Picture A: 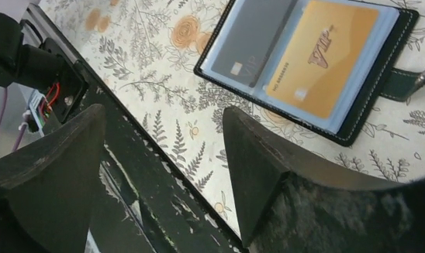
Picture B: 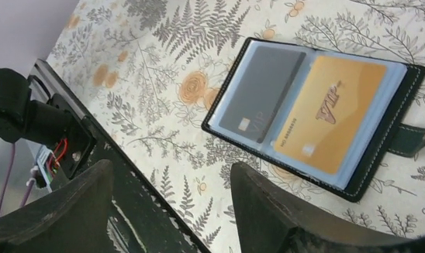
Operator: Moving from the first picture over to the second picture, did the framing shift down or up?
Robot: up
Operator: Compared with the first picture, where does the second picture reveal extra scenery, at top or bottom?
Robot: top
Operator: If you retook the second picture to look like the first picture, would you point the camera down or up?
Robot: down
